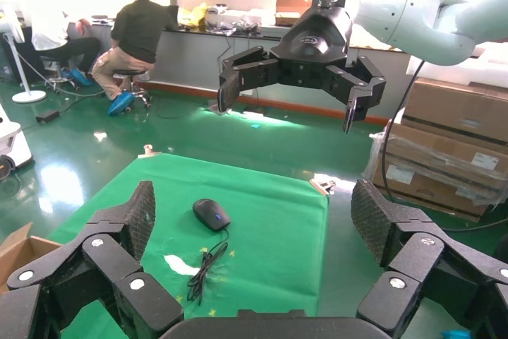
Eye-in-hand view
> If the gripper is at the image centre, which way, right or left, must it move in the image to reach the box at (x=476, y=114)?
Right.
> Measured horizontally, which side edge of the photo is a shorter distance from the box at (x=476, y=114): right or left?
Right.
